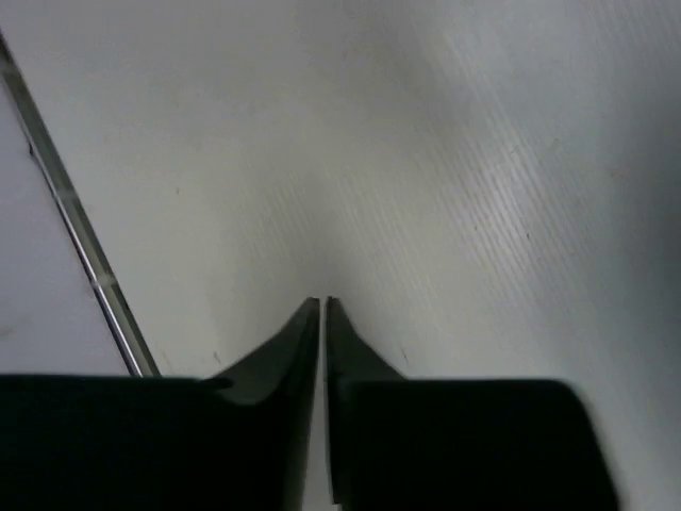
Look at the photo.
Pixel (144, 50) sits 0.257 m from the camera.
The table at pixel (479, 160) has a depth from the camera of 0.229 m.
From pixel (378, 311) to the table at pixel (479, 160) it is 0.103 m.
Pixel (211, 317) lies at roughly 0.267 m from the camera.
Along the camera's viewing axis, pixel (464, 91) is 0.226 m out.
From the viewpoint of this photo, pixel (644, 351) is 0.223 m away.
